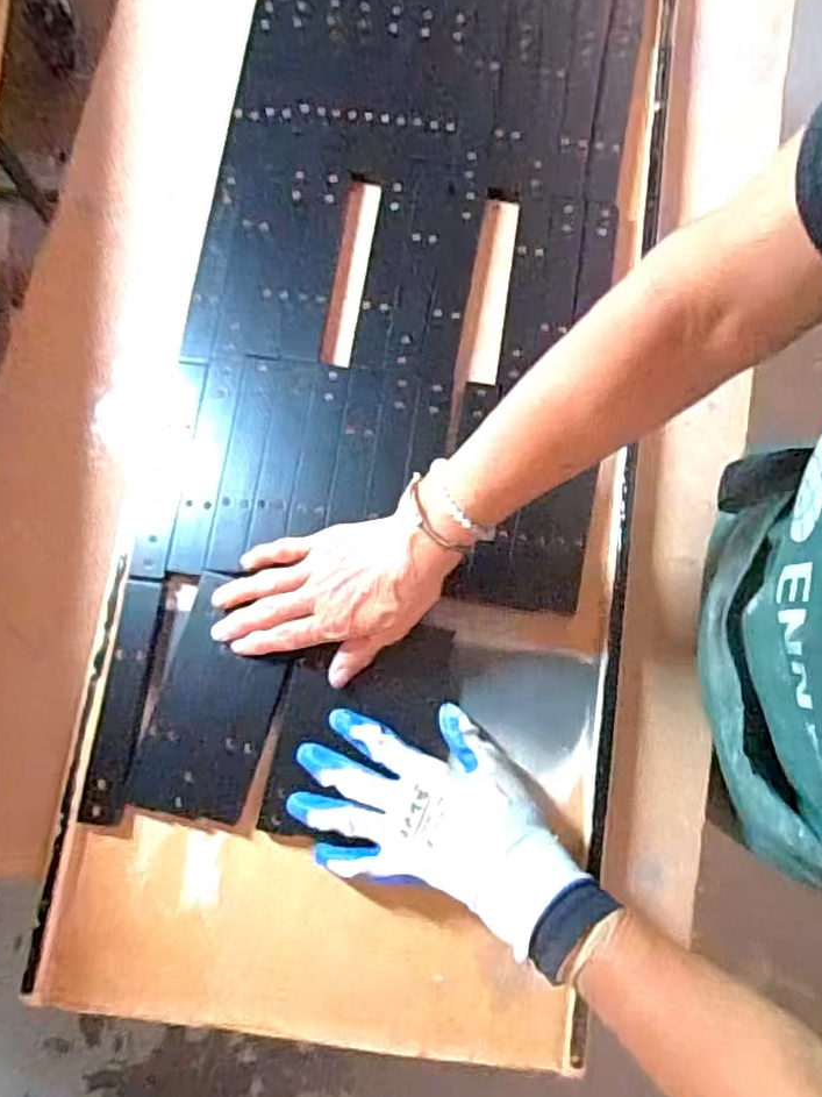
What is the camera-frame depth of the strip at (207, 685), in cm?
56.3
